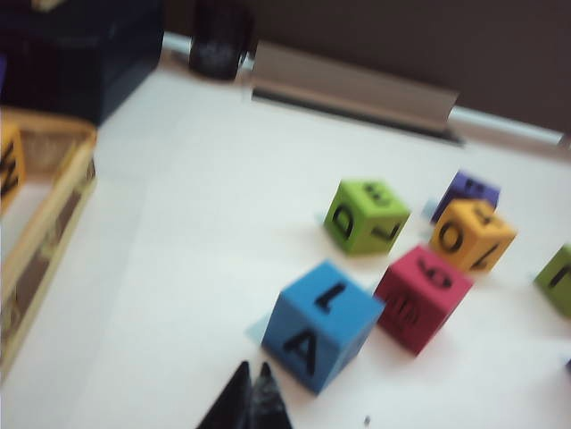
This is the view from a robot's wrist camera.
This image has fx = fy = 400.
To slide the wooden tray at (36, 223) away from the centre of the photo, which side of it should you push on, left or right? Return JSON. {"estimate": "right"}
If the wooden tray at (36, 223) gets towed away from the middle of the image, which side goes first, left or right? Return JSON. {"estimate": "left"}
